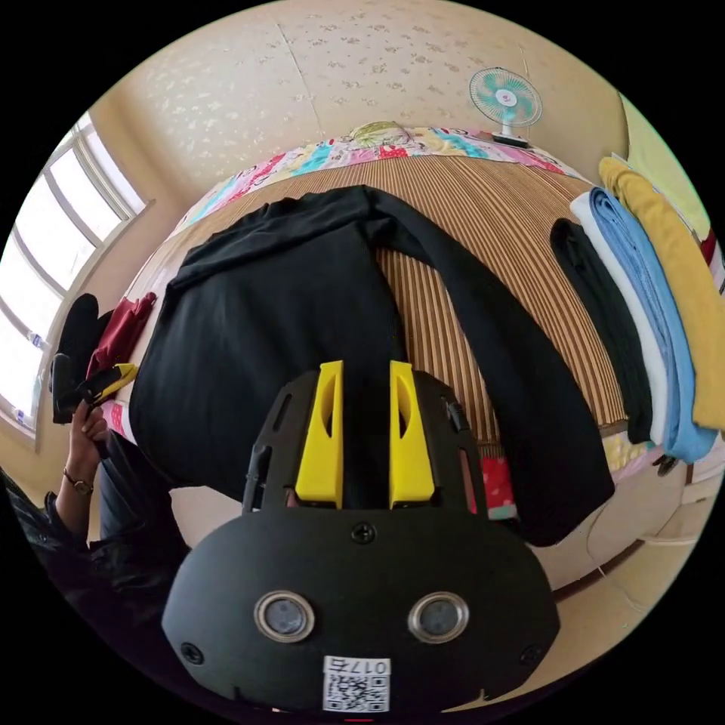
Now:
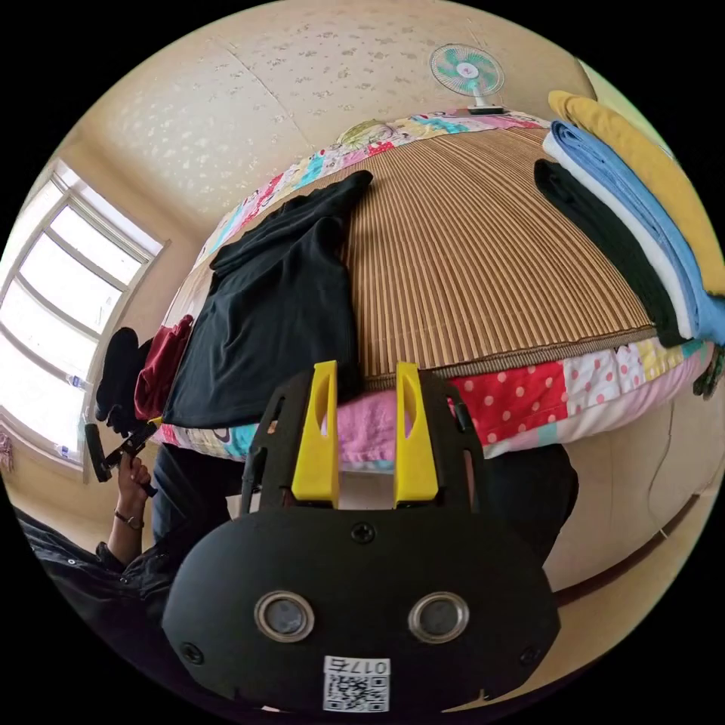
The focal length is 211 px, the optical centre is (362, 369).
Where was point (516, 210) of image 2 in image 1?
[520, 259]
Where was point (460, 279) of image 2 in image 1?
[446, 334]
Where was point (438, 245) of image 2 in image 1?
[430, 284]
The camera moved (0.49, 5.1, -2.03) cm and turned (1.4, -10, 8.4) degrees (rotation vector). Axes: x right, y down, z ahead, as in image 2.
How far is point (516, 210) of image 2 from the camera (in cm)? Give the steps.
Same point in image 1: (520, 259)
Lens distortion: too large to triangulate
Depth ≈ 20.3 cm
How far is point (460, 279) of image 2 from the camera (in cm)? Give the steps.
Same point in image 1: (446, 334)
Lens distortion: too large to triangulate
Depth ≈ 19.8 cm
